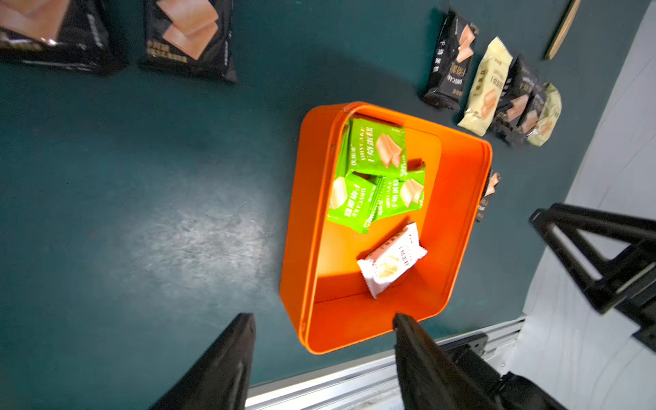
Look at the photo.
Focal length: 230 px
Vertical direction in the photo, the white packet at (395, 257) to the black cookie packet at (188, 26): up.
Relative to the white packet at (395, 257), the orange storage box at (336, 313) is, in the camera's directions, 6.7 centimetres left, 4.8 centimetres down and 2.4 centimetres back.
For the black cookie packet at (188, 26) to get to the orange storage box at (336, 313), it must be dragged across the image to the right.
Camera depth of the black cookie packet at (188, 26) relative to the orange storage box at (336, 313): closer.
